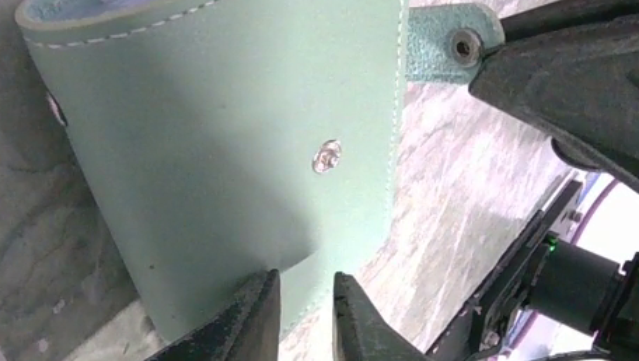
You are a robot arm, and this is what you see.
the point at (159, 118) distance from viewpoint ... 105 millimetres.
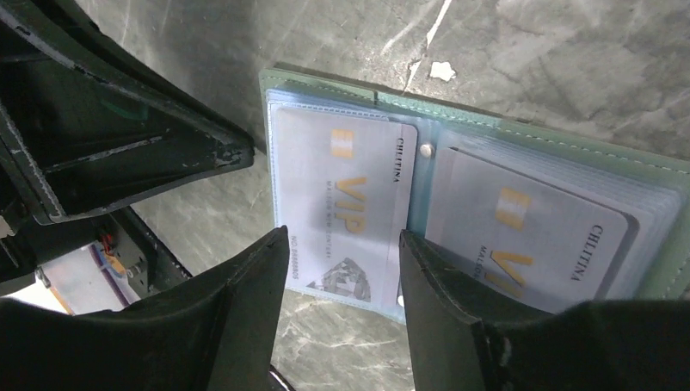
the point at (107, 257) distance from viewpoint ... 439 millimetres.
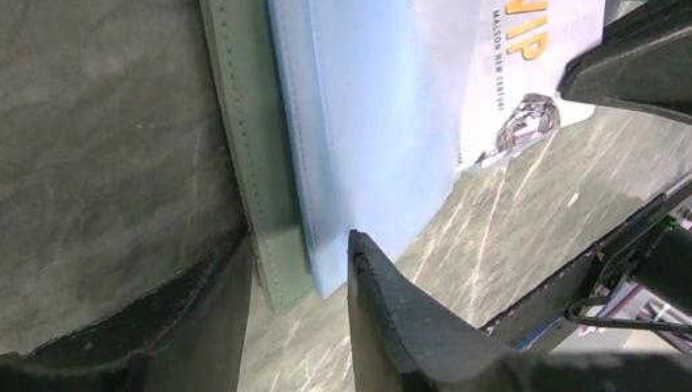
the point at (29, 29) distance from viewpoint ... 88 millimetres.
